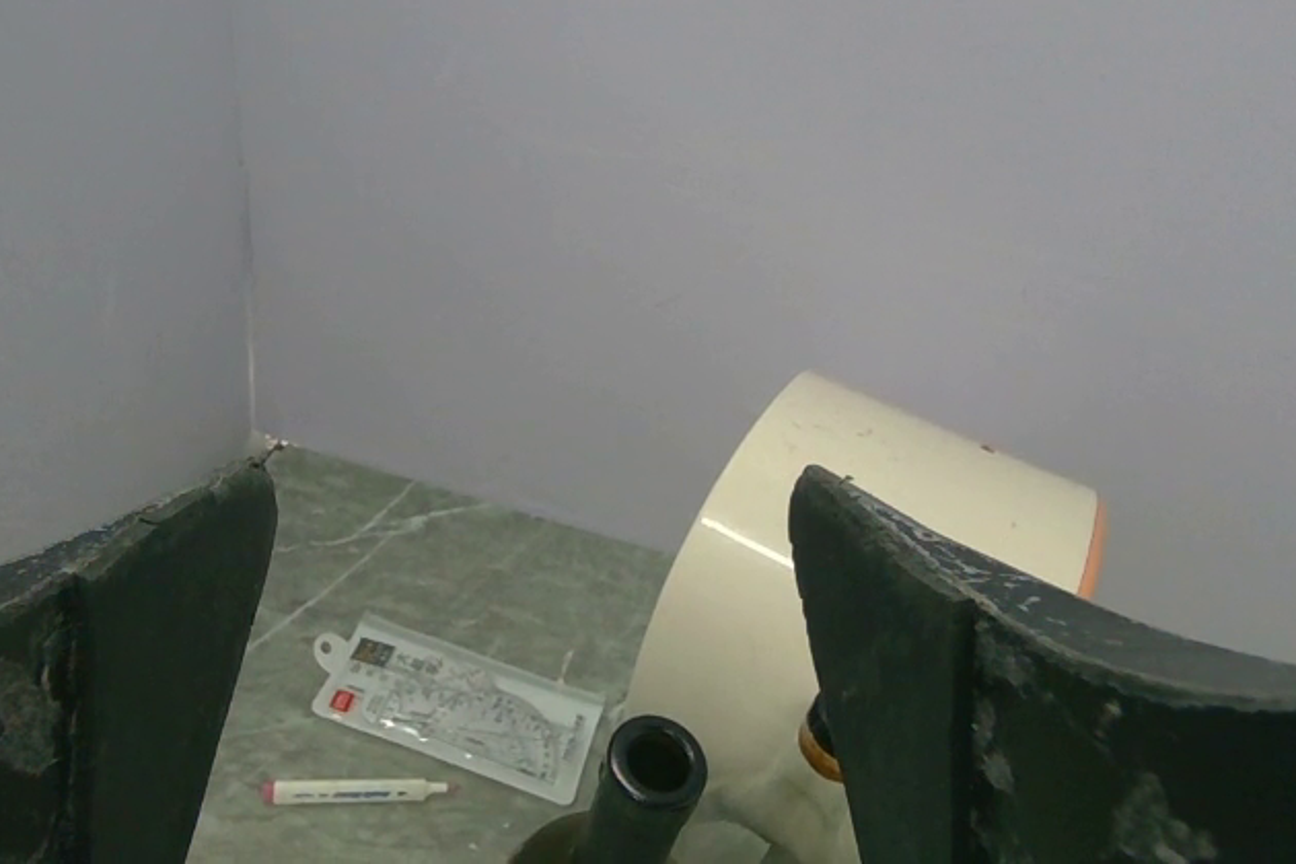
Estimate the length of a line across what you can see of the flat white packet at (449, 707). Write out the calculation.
Physical size: about 7.6 cm
Opposite edges: (432, 757), (470, 651)
Size in pixels = sqrt((470 - 432)^2 + (757 - 651)^2) = 113 px
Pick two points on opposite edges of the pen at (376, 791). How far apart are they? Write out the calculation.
Physical size: about 10.7 cm
Opposite edges: (262, 793), (447, 790)
Size in pixels = sqrt((447 - 262)^2 + (793 - 790)^2) = 185 px
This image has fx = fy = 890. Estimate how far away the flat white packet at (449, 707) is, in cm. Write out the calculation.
Distance = focal length * physical size / size in pixels = 890 * 7.6 / 113 = 59.9 cm
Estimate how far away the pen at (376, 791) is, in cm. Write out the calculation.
Distance = focal length * physical size / size in pixels = 890 * 10.7 / 185 = 51.5 cm
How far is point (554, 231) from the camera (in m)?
0.612
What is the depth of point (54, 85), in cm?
44.5
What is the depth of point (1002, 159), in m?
0.515
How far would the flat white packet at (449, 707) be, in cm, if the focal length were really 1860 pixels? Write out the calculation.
Distance = focal length * physical size / size in pixels = 1860 * 7.6 / 113 = 125.1 cm
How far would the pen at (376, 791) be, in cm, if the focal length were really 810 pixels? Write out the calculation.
Distance = focal length * physical size / size in pixels = 810 * 10.7 / 185 = 46.8 cm
